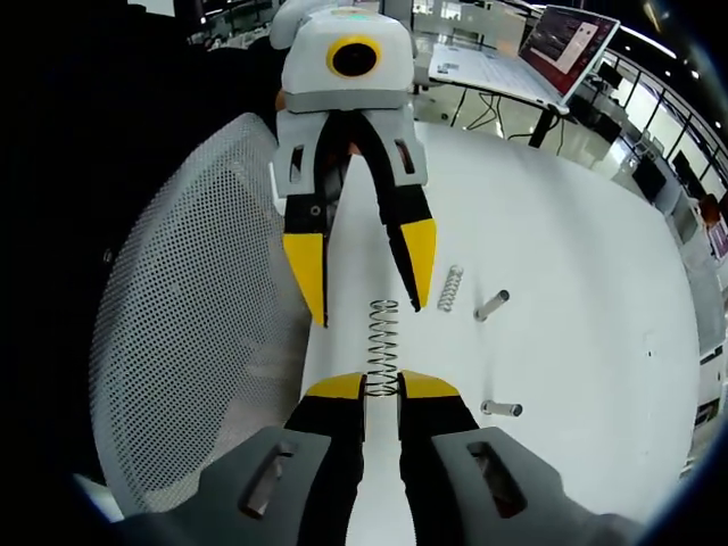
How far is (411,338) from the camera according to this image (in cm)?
23.5

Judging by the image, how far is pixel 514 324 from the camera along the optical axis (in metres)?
0.239

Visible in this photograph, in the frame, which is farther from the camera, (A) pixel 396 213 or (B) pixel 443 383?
(A) pixel 396 213

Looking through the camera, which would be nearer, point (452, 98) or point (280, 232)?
point (280, 232)

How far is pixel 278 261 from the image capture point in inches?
9.46

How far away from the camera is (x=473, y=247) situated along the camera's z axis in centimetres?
28.8

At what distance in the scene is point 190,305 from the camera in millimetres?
150

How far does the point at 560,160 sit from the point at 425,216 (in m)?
0.573

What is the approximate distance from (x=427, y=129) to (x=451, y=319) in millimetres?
384

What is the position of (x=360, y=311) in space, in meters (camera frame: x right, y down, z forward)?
(-0.013, 0.045, 0.249)

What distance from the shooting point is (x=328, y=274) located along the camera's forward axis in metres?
0.270

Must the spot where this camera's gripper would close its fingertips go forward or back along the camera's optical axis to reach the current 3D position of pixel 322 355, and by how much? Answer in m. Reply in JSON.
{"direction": "forward", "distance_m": 0.101}

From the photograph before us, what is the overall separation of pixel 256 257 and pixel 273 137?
0.128 metres

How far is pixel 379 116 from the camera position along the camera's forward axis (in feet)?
0.425

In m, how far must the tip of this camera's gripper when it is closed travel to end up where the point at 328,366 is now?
0.113

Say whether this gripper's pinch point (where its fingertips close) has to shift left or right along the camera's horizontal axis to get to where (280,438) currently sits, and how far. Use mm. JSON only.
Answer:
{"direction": "left", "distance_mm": 30}

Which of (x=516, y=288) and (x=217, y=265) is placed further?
(x=516, y=288)

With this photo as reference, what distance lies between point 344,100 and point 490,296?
0.809ft

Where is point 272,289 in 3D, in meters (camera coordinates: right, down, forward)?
(-0.103, 0.022, 0.233)

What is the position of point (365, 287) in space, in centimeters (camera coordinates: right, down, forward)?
(-0.8, 2.1, 26.3)

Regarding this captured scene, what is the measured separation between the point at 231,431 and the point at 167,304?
0.409 ft

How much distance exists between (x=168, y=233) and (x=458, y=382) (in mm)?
289

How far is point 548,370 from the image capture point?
209 mm

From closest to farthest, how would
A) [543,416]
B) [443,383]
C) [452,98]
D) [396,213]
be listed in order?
[443,383]
[396,213]
[543,416]
[452,98]

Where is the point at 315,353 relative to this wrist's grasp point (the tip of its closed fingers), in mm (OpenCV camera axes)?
(-61, 24, 102)

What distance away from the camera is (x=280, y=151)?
119 millimetres

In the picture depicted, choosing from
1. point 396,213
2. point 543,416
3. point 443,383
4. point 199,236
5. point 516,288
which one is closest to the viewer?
point 443,383
